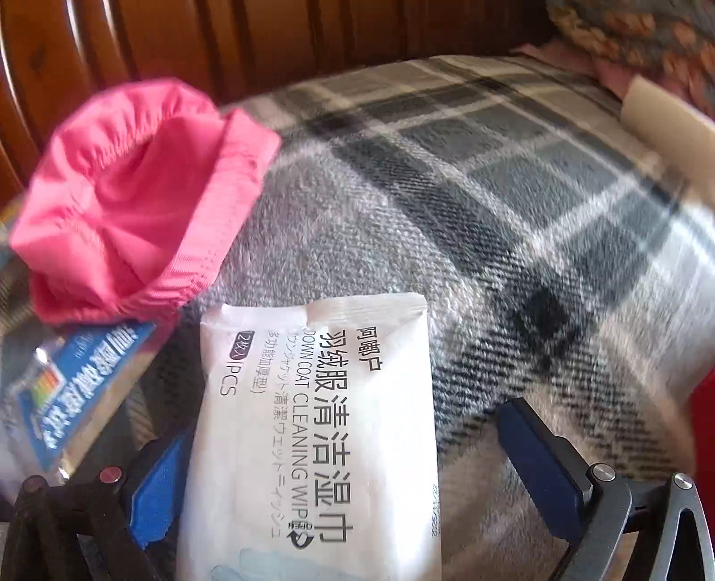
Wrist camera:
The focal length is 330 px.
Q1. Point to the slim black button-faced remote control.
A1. No slim black button-faced remote control in view, so I can't say.

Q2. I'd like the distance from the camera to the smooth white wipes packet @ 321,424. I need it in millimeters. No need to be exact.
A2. 70 mm

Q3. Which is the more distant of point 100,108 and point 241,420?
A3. Point 100,108

